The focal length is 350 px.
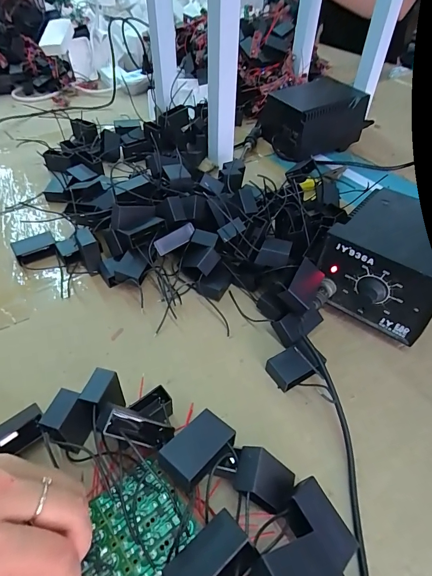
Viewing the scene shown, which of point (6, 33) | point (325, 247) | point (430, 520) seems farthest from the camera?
point (6, 33)

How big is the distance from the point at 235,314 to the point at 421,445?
0.655ft

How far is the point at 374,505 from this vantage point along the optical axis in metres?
0.26

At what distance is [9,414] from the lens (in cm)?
28.6

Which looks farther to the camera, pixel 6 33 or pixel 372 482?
pixel 6 33

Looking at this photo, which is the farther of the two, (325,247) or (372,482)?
(325,247)

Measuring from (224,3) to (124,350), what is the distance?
1.413 feet

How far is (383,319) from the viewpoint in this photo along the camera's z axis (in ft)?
1.13

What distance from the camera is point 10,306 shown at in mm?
377

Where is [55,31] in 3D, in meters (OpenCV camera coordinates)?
(-0.373, -0.595, 0.817)

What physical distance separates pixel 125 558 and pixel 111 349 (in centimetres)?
17.4

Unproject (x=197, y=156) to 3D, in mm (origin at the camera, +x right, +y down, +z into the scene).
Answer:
(-29, -215, 576)

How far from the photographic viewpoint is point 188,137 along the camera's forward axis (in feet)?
2.00

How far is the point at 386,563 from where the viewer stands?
0.775 ft

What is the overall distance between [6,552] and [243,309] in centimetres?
27.5

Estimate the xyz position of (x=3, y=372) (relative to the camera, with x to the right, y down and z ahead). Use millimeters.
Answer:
(-195, 78, 323)

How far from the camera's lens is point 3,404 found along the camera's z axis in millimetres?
296

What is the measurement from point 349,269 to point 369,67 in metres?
0.51

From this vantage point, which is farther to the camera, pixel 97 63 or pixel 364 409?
pixel 97 63

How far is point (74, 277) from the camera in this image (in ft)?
1.34

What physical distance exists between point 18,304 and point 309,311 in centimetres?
30.5

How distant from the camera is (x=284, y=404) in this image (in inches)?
12.22

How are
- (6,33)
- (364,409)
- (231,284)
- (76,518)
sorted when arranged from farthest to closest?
(6,33)
(231,284)
(364,409)
(76,518)
